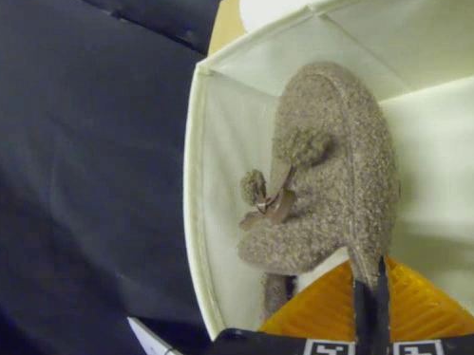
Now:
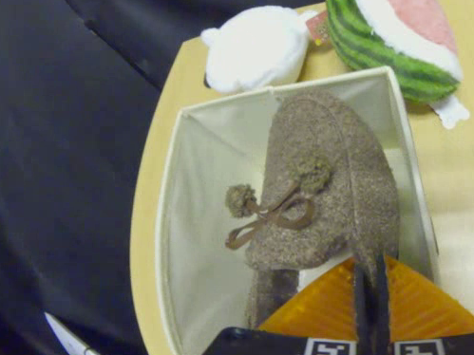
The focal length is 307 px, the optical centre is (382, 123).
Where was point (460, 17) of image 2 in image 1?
out of view
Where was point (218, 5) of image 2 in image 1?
out of view
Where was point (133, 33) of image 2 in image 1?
[165, 10]
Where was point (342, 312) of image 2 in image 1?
on the gripper
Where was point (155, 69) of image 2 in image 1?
[200, 37]
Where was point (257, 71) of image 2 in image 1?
[301, 1]
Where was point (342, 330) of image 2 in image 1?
on the gripper
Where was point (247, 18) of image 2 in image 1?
out of view
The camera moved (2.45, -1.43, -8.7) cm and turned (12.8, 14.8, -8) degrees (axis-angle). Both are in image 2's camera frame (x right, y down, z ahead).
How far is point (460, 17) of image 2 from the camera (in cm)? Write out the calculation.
Same point in image 1: out of view, so can't triangulate
Depth by eye ≈ 47.6 cm
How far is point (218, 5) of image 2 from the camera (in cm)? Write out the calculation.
Same point in image 1: out of view, so can't triangulate
Depth by eye ≈ 58.4 cm
